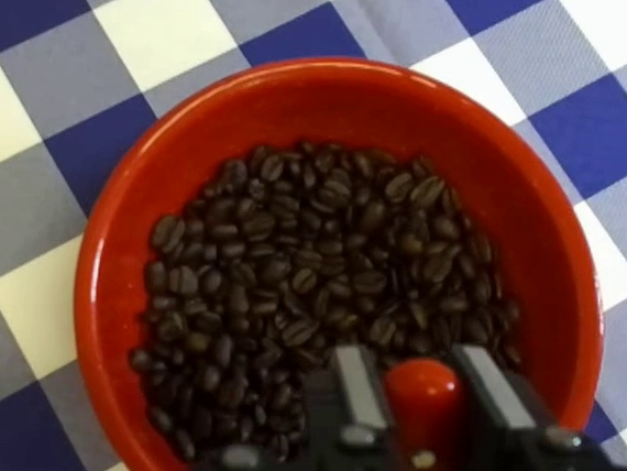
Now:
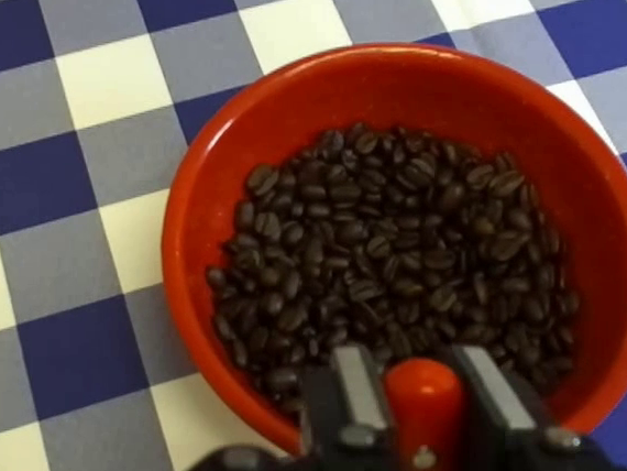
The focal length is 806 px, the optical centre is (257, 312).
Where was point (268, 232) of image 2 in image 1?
[185, 289]
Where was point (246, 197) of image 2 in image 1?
[155, 256]
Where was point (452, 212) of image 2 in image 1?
[376, 232]
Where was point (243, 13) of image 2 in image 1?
[99, 12]
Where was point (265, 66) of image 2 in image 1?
[139, 79]
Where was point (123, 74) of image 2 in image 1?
out of view
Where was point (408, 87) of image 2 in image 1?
[308, 103]
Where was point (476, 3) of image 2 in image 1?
out of view
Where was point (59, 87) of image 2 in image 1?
out of view
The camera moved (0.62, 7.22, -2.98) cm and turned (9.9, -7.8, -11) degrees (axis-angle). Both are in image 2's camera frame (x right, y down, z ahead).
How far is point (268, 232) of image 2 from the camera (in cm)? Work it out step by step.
Match in image 1: (185, 289)
Lens distortion: small
Without the rotation = (185, 289) rotated by (-9.9, 7.8, 11) degrees = (287, 425)
Shift in y = 425 - 232 = 193 px
Pixels from centre = 425 - 312 = 113 px
Depth = (focal length * move down - pixels from centre * move ahead) / shift = (806 * 7.22 - 113 * (-2.98)) / 193 = (5819.32 - (-336.74)) / 193 = 6156.06 / 193 = 31.9 cm
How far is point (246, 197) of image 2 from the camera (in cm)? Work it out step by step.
Match in image 1: (155, 256)
Lens distortion: small
Without the rotation = (155, 256) rotated by (-9.9, 7.8, 11) degrees = (264, 387)
Shift in y = 387 - 197 = 190 px
Pixels from centre = 387 - 312 = 75 px
Depth = (focal length * move down - pixels from centre * move ahead) / shift = (806 * 7.22 - 75 * (-2.98)) / 190 = (5819.32 - (-223.5)) / 190 = 6042.82 / 190 = 31.8 cm
